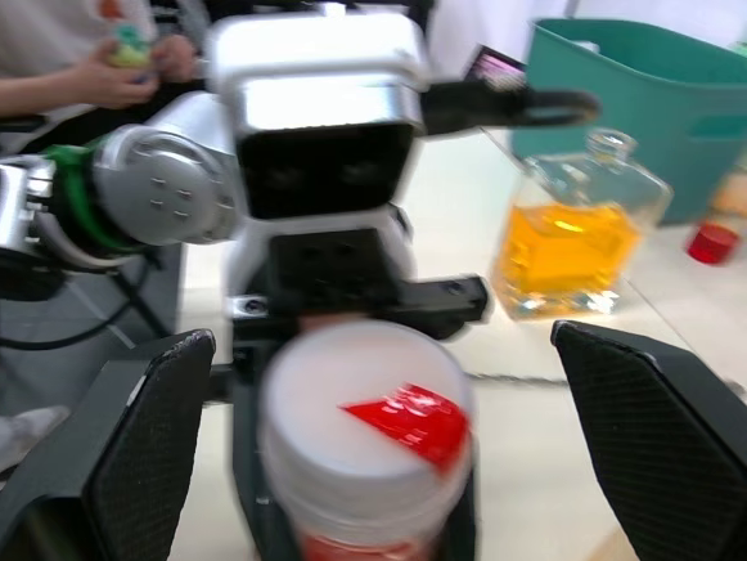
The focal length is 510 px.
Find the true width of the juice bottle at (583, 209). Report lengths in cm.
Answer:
About 9.5 cm across.
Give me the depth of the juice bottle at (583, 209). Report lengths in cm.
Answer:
35.1 cm or so.
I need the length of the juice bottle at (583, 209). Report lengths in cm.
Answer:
It's 14.5 cm long.
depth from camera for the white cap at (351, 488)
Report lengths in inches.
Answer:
Looks like 3.0 in.
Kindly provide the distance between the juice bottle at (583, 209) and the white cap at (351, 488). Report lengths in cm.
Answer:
Straight line: 33.6 cm.
